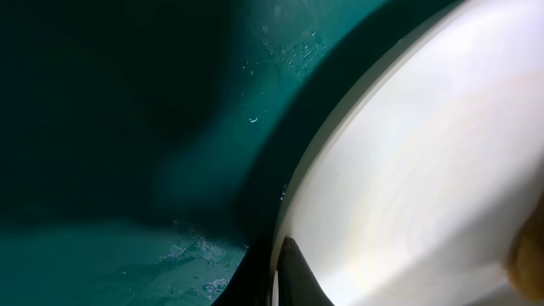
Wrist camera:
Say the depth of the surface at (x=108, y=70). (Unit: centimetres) 6.1 cm.
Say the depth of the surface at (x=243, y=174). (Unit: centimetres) 8.1 cm.
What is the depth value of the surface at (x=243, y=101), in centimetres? 7.1 cm.
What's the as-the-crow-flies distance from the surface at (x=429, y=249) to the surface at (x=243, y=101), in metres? 0.102 m.
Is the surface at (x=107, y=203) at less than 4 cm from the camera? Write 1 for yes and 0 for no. 0
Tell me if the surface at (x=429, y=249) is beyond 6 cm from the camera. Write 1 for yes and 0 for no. 1
